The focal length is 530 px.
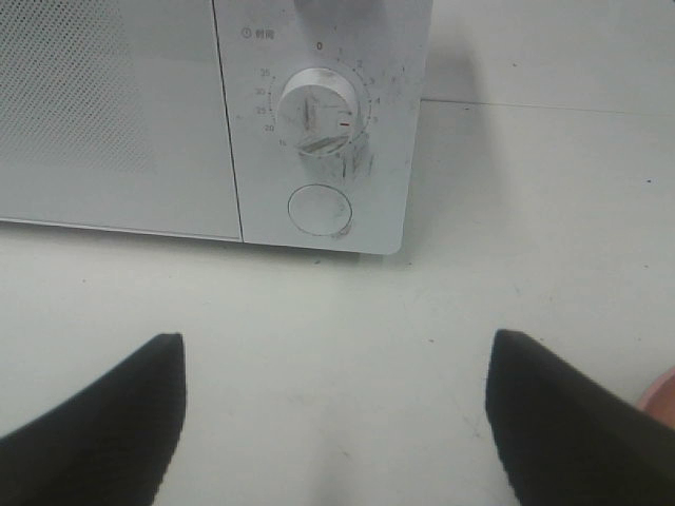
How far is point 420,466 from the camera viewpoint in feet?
0.740

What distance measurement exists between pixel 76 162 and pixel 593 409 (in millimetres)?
287

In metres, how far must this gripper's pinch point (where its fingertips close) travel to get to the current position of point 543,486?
0.047

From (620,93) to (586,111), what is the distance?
0.065 meters

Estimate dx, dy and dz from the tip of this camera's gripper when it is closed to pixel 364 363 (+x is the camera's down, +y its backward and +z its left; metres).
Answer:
(0.035, -0.147, -0.013)

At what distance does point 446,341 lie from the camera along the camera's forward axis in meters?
0.280

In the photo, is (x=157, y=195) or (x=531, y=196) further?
(x=531, y=196)

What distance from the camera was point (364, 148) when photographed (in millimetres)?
264

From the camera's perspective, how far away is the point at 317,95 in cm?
23.3

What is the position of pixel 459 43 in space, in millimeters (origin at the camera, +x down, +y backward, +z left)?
(-229, -644, -148)

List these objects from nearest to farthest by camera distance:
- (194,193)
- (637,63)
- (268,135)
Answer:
1. (268,135)
2. (194,193)
3. (637,63)

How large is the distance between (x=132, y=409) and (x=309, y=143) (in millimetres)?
173

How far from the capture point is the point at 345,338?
0.280 metres

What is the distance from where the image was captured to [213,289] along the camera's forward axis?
1.006 feet

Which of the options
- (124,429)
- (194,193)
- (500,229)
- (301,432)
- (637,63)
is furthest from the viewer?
(637,63)

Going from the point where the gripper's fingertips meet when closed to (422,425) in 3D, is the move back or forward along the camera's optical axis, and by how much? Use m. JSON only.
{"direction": "forward", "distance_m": 0.120}

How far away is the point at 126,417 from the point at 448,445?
0.587 ft

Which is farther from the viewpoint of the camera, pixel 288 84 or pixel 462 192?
pixel 462 192

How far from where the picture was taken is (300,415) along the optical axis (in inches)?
9.60

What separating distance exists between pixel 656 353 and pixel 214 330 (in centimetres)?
23.2

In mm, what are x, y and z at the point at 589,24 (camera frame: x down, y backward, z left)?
(-276, -708, -335)

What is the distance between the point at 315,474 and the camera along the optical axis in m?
0.222

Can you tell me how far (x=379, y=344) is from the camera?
10.90 inches

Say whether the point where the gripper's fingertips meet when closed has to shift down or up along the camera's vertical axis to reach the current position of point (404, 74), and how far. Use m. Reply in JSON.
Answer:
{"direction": "up", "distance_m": 0.103}

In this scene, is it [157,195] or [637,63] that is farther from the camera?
[637,63]

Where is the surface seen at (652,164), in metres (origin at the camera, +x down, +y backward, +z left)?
(-0.054, -0.428, -0.253)

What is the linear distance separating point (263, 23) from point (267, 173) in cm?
7.7
